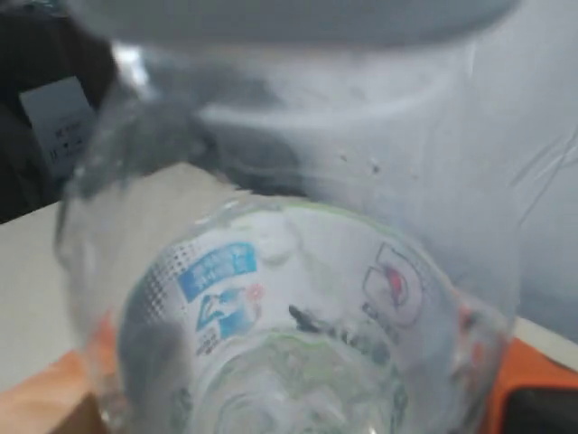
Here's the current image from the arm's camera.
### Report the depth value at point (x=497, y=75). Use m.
0.535 m

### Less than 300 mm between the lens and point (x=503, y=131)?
No

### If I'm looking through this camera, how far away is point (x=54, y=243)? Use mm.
685 mm

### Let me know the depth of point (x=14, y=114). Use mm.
1413 mm

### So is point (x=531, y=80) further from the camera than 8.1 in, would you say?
Yes

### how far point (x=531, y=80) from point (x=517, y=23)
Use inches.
2.6 in

